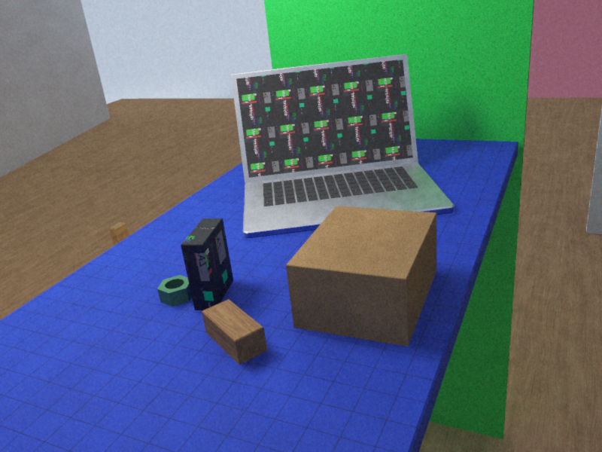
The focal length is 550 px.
<question>Distance from the box at (364, 273) to the laptop at (329, 144)? Tell me briefly.</question>
<answer>About 527 millimeters apart.</answer>
<question>How far do you reckon the nut at (174, 291) is from pixel (599, 297)? Tell me briefly.</question>
<answer>About 1830 millimeters.</answer>
<question>How long would a straight line from pixel (249, 132) to pixel (422, 204) be? Tell me briefly.</question>
<answer>~362 millimeters</answer>
<question>Find the depth of the box at (364, 273). Tell me briefly.</question>
<answer>561 millimeters from the camera.</answer>
